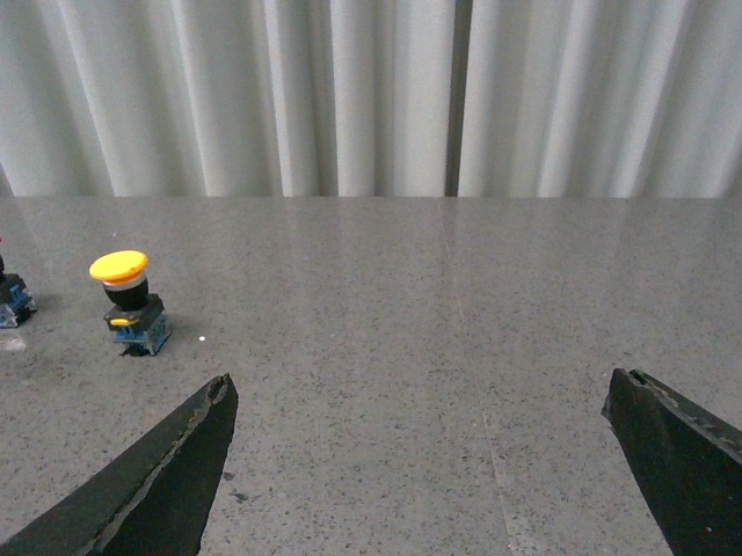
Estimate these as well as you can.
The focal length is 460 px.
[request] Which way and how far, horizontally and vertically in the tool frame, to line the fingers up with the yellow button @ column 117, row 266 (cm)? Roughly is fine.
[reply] left by 19 cm, down by 9 cm
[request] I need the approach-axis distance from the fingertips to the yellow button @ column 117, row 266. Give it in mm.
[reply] 215 mm
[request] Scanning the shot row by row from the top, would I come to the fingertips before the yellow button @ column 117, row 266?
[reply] no
